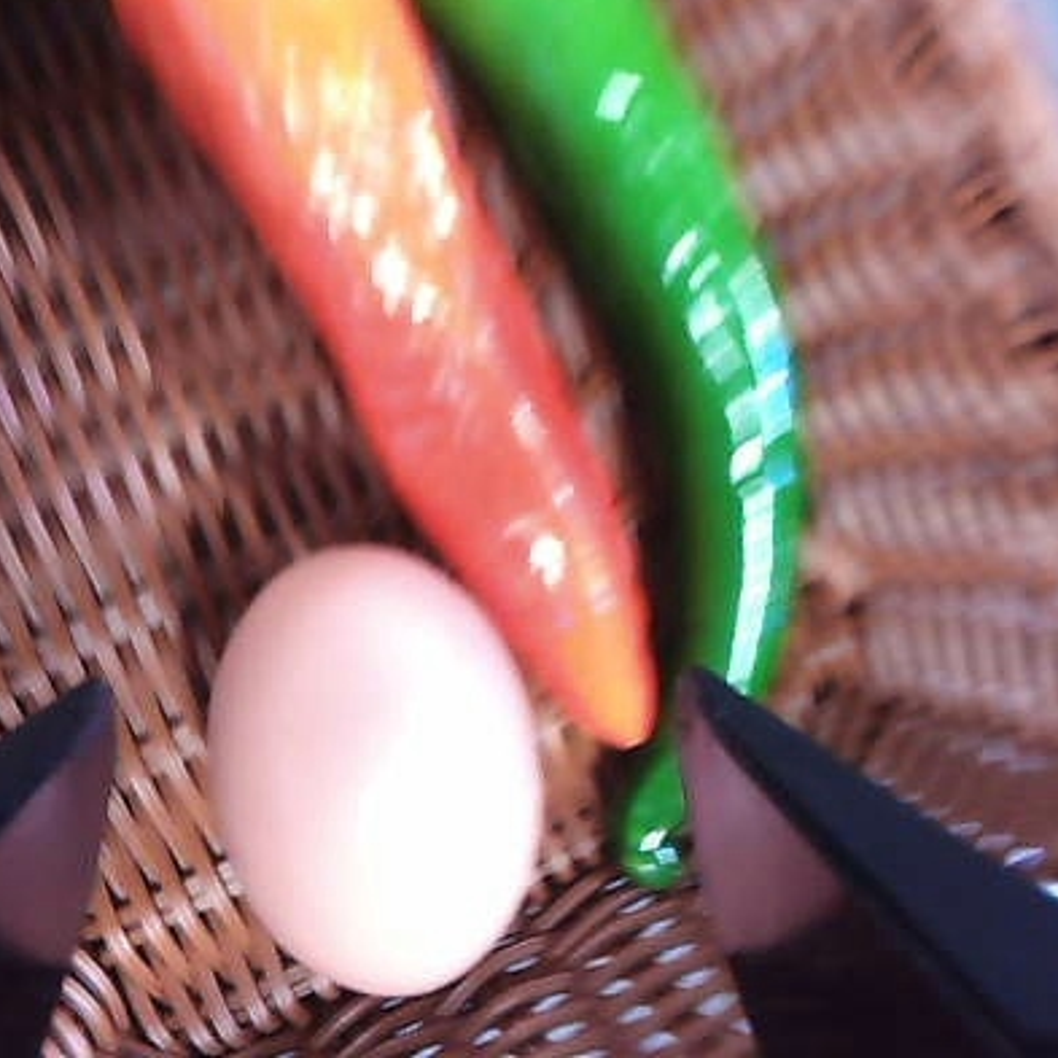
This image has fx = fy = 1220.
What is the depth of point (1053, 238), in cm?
15.5
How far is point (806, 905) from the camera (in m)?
0.094
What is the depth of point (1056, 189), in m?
0.153
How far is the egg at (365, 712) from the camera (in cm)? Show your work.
Real size: about 5.6 cm
Edges: (342, 551), (405, 993)
Size in pixels = sqrt((405 - 342)^2 + (993 - 551)^2) = 446 px
Distance = focal length * real size / size in pixels = 1220 * 5.6 / 446 = 15.3 cm
